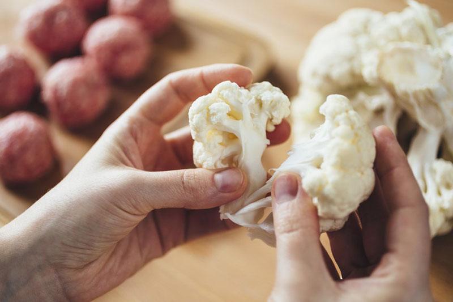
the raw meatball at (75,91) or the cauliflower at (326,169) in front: The cauliflower.
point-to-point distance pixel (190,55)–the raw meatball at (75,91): 10 cm.
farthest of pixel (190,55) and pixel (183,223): Pixel (190,55).
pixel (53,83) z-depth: 44 cm.
